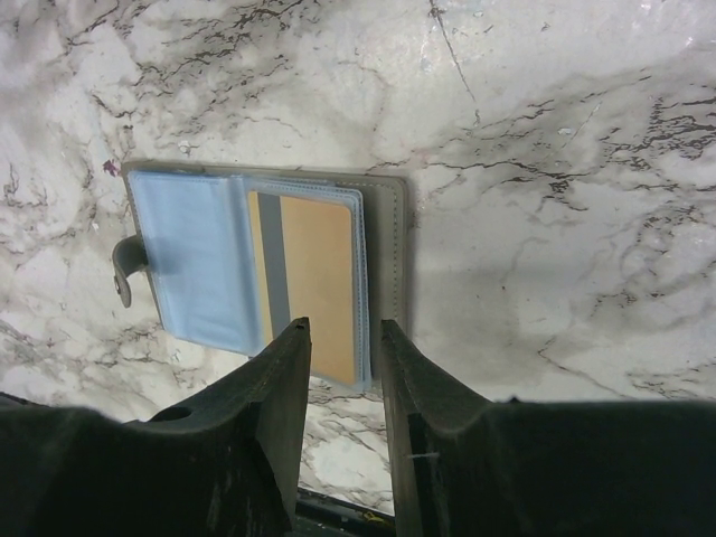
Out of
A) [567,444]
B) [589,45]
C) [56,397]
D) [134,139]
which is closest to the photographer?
[567,444]

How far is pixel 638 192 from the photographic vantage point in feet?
0.455

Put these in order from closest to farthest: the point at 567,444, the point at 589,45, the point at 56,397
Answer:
the point at 567,444 → the point at 589,45 → the point at 56,397

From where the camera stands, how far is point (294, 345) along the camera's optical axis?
0.388 ft

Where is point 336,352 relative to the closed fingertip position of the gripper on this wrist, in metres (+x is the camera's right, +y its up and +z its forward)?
(-0.006, -0.018, 0.051)

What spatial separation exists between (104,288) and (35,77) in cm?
12.9

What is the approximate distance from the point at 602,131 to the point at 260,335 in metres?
0.175

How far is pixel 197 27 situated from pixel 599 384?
21.9cm

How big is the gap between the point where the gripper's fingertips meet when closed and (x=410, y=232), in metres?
0.053

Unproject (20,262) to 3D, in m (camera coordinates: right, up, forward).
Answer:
(-0.258, 0.007, 0.327)

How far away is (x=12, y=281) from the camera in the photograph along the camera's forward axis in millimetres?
344

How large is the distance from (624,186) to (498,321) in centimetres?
6.7

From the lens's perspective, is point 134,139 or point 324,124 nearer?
point 324,124

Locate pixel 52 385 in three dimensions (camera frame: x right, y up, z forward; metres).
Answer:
(-0.278, -0.102, 0.389)

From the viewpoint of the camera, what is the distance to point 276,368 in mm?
100

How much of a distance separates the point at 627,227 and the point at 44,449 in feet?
0.525

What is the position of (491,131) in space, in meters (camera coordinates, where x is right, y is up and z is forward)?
(0.045, 0.048, 0.151)

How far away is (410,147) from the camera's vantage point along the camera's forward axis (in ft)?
0.541

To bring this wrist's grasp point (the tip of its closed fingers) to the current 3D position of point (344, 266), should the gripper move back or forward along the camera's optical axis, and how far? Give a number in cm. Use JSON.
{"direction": "forward", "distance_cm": 3.0}

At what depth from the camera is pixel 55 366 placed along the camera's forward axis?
371mm

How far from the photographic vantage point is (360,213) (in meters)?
0.167

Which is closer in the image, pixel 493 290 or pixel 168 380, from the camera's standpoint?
pixel 493 290

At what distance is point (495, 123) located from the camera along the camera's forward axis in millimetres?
149

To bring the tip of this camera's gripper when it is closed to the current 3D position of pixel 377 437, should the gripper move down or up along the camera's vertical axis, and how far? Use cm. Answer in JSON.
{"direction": "down", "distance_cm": 6.9}

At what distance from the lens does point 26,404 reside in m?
0.430

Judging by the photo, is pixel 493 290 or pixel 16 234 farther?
pixel 16 234
